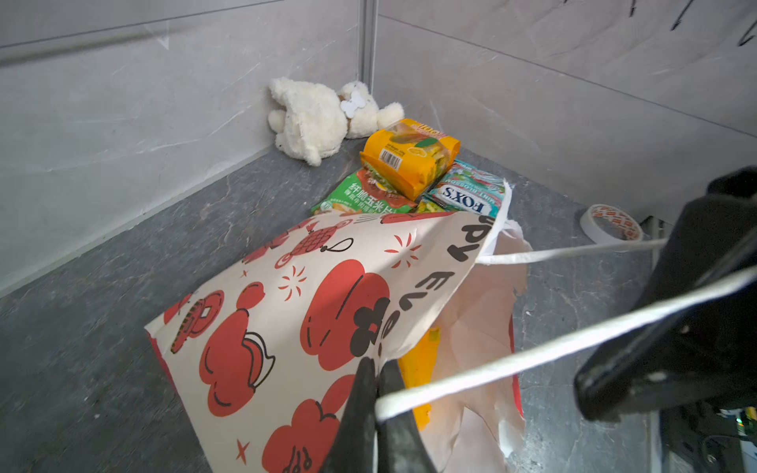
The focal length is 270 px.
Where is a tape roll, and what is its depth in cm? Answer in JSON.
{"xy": [600, 211], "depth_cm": 51.3}
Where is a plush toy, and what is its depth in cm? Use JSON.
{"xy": [321, 117], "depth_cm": 50.0}
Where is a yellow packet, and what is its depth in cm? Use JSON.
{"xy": [411, 153], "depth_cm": 48.6}
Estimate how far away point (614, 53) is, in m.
0.452
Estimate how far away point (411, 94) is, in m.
0.712
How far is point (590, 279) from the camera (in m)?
0.430
